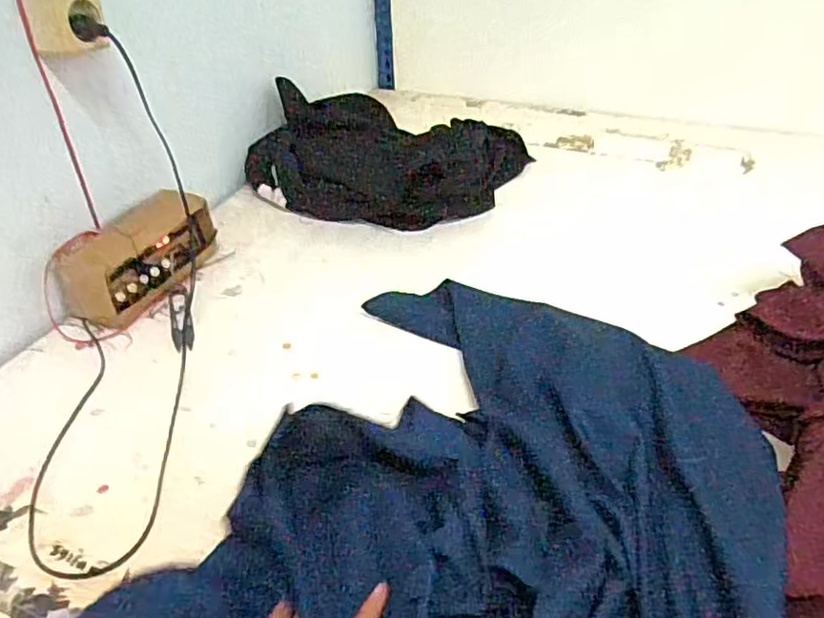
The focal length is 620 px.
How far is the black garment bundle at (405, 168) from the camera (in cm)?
95.2
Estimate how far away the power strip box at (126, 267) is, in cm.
74.1
